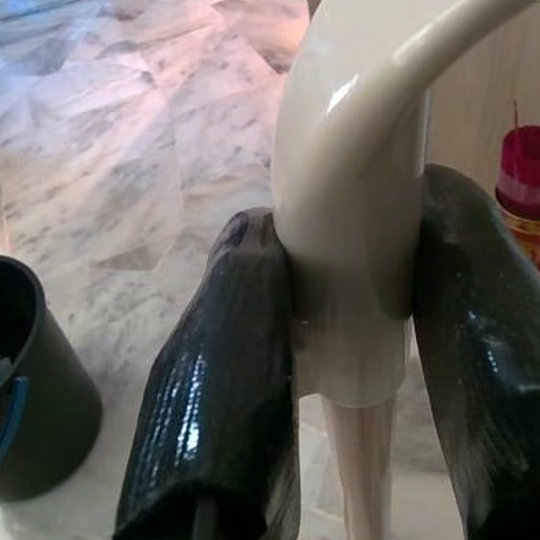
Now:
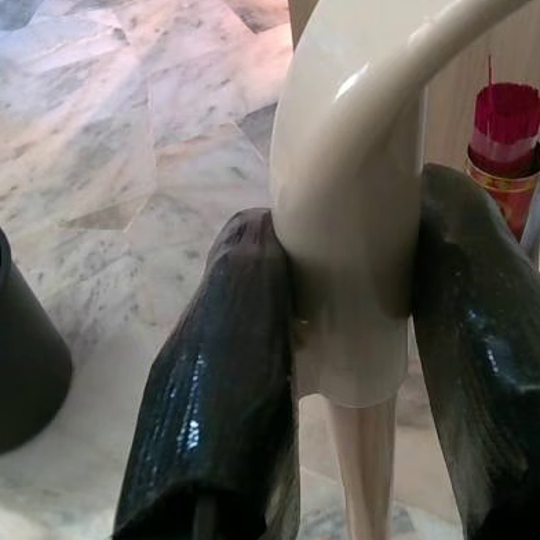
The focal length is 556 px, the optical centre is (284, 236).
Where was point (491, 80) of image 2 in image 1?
[517, 124]
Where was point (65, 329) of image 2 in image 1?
[95, 371]
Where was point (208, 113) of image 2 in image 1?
[235, 153]
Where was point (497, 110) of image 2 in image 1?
[524, 154]
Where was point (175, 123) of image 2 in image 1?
[202, 163]
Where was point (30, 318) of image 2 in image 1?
[63, 363]
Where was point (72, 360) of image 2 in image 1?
[102, 402]
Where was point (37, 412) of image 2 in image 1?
[68, 456]
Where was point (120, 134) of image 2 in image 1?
[148, 175]
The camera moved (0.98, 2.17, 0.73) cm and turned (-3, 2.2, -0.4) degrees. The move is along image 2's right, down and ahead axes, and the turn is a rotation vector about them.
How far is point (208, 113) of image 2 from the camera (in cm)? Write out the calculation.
Match in image 1: (235, 153)
Lens distortion: small
With the camera's turn undone = (235, 153) rotated by (3, -2.2, 0.4) degrees = (214, 122)
Parallax in y = 122 − 113 = 9 px, too small to triangulate
Depth by eye ≈ 133.9 cm
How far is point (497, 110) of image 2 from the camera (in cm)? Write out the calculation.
Match in image 1: (524, 154)
Lens distortion: small
With the camera's turn undone = (524, 154) rotated by (3, -2.2, 0.4) degrees = (502, 127)
Parallax in y = 127 − 110 = 17 px
Pixels from centre = 127 − 236 = -109 px
Depth = (focal length × move down − pixels from centre × move ahead) ÷ parallax = (556 × 2.17 − (-109) × 0.73) ÷ 17 = (1206.52 − (-79.57)) ÷ 17 = 1286.09 ÷ 17 = 75.7 cm
